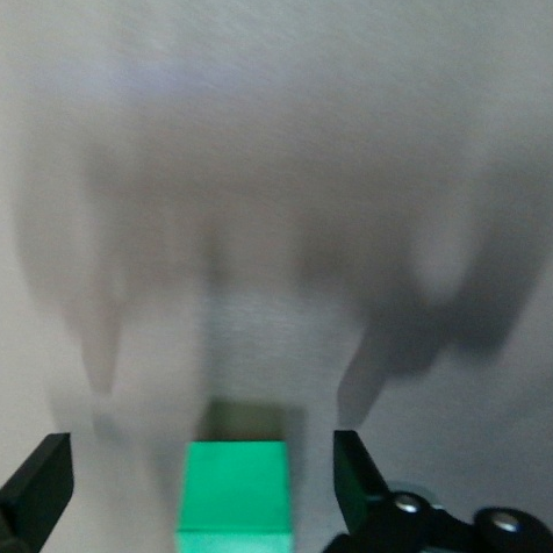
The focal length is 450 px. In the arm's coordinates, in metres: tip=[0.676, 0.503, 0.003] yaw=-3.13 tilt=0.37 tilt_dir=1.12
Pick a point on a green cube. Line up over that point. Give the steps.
Green cube: pixel (232, 494)
Where the gripper would land: (203, 439)
Gap right in the image: about 0.015 m
Gap up in the image: about 0.005 m, after correcting for the viewing angle (in raw pixels, the point is below the landing spot)
Image right, in the arm's axes = (cos(yaw), sin(yaw)) = (cos(-3.13), sin(-3.13)) = (-1.000, -0.012)
Image up, in the arm's axes = (-sin(yaw), cos(yaw)) = (0.012, -1.000)
Move = gap right * image right + gap up * image up = 0.015 * (-1.000, -0.012) + 0.005 * (0.012, -1.000) = (-0.015, -0.005) m
New position = tip + move = (0.676, 0.503) + (-0.015, -0.005) = (0.661, 0.498) m
Length of the move = sqrt((-0.015)^2 + (-0.005)^2) = 0.016 m
Already lined up (within 0.02 m)? 0.016 < 0.02, so yes
